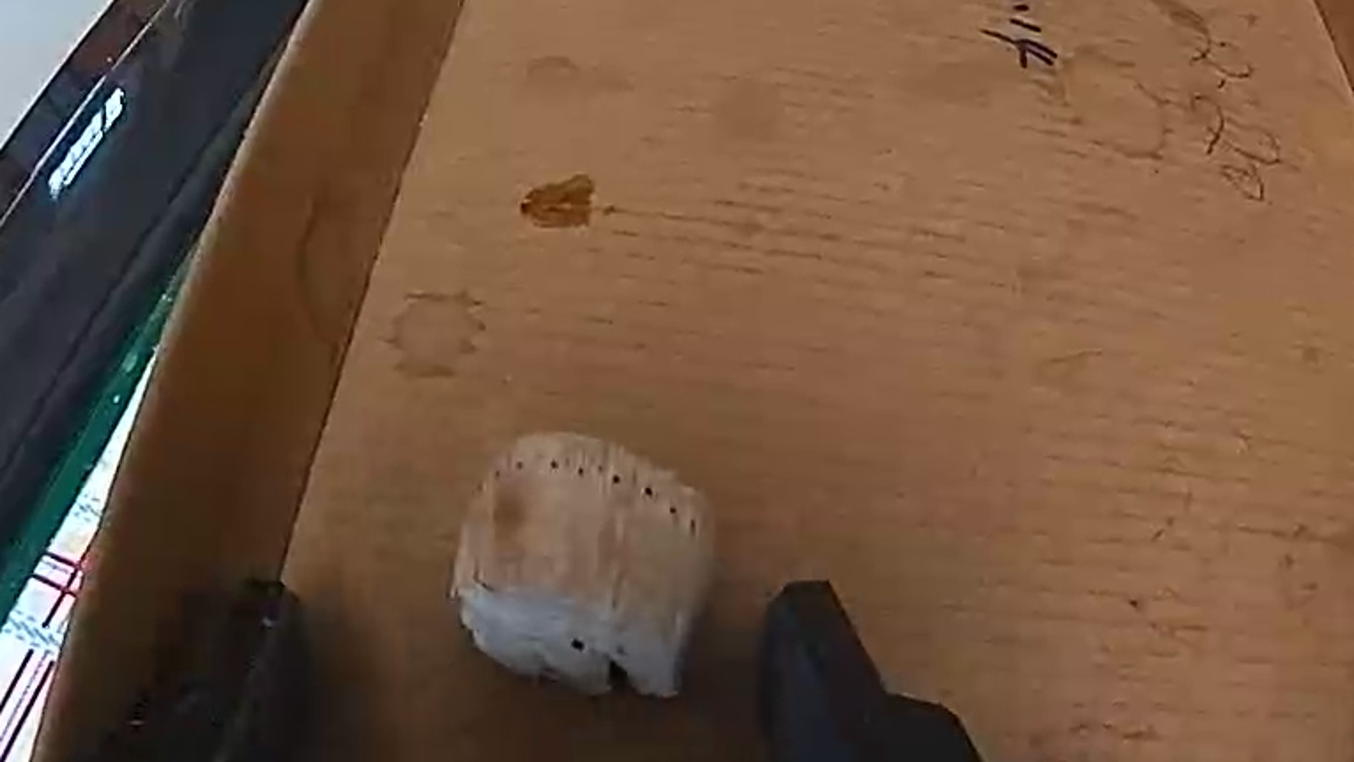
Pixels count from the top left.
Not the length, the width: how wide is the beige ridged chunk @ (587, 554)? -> approx. 0.027 metres
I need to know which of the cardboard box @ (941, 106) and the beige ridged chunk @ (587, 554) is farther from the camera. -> the cardboard box
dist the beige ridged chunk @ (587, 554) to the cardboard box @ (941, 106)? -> approx. 0.112 metres
